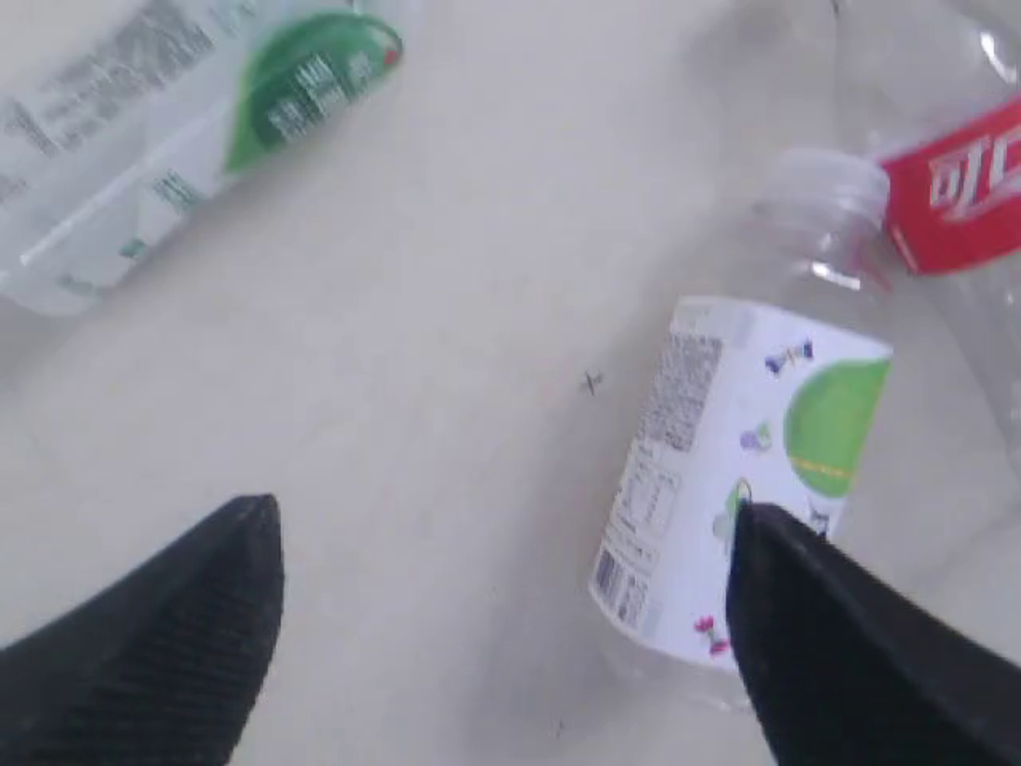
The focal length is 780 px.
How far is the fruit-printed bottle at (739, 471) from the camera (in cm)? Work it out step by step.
Actual size ~ 17.0 cm
Opposite edges: (676, 666), (843, 155)
Size in the image = sqrt((843 - 676)**2 + (666 - 155)**2) = 538 px
Distance = focal length * actual size / size in the image = 780 * 17.0 / 538 = 24.6 cm
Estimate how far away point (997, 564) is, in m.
0.32
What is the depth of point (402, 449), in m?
0.28
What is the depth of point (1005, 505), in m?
0.32
